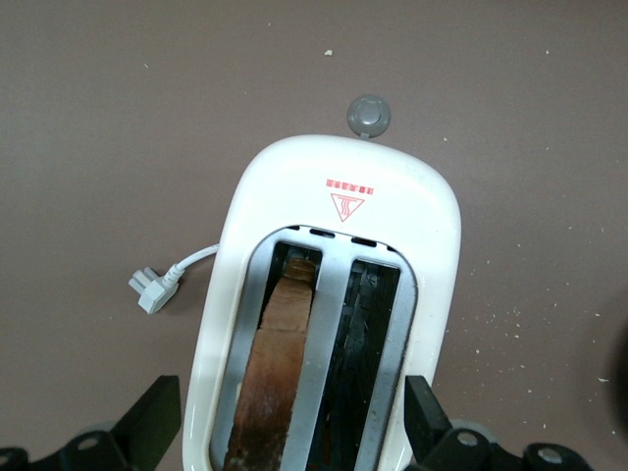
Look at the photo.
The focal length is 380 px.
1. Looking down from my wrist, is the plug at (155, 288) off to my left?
yes
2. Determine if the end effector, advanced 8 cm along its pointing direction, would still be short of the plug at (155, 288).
yes
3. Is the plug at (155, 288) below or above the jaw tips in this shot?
above
